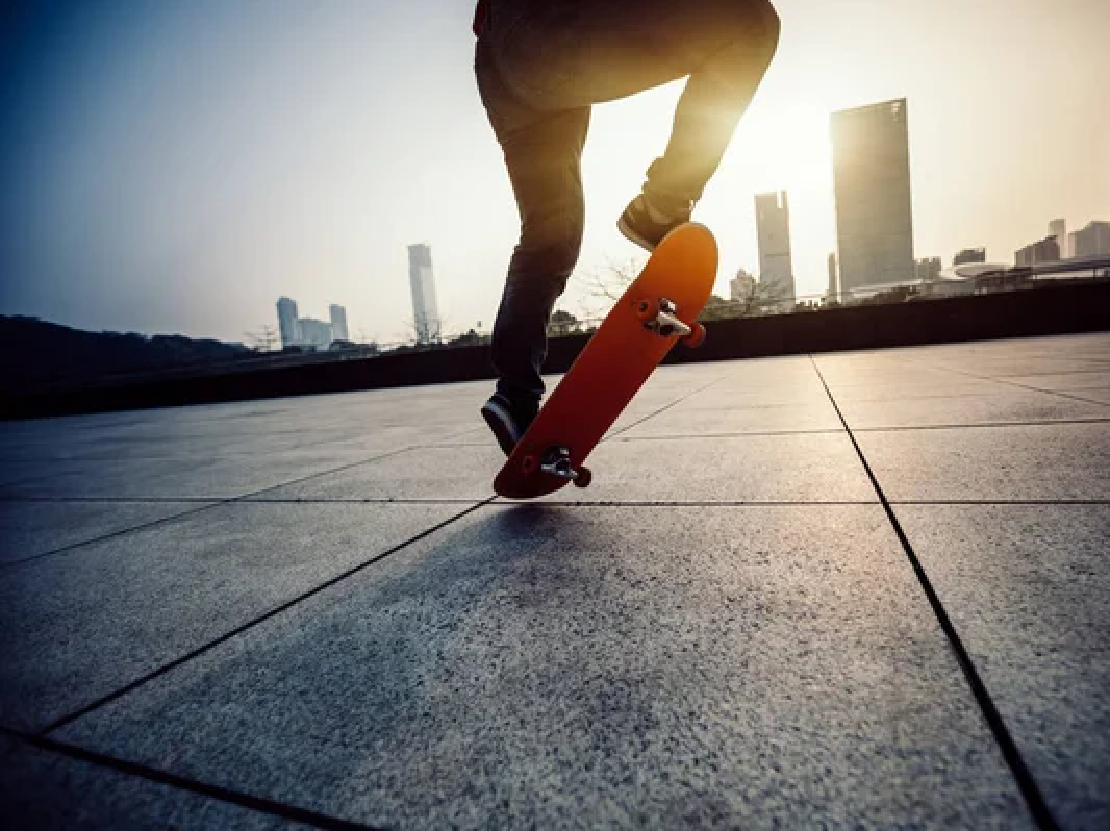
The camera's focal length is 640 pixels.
Operator: Estimate the camera's range to the skateboard. Give it in metres.
Robot: 1.43 metres
Operator: Q: distance between point (640, 348) and the skateboard at (615, 365)? Give it in metres.
Robot: 0.07 metres
Operator: Quick one: depth of point (555, 430)? Give it in metres.
Robot: 1.42 metres
Operator: i need the depth for point (732, 3)
Give it in metres.
Robot: 1.28 metres
Operator: I need the actual distance from point (555, 430) to point (732, 3), not the on-screen one. Give it in metres.
Robot: 0.94 metres
Operator: What's the camera depth reading for point (534, 471)? Give it in metres.
Robot: 1.41 metres
Operator: I'd like the distance from the camera to point (640, 348). Give it in metres.
Robot: 1.43 metres
